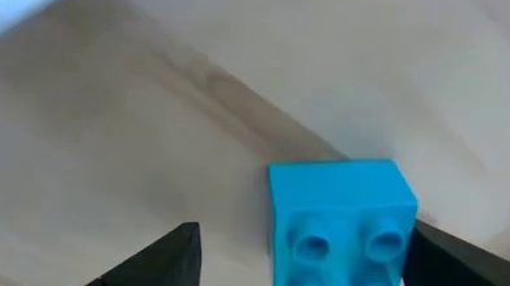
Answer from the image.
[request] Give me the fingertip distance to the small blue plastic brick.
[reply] 1.1cm
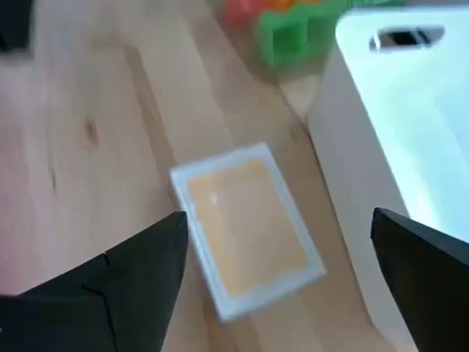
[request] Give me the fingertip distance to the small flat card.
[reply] 8.6cm
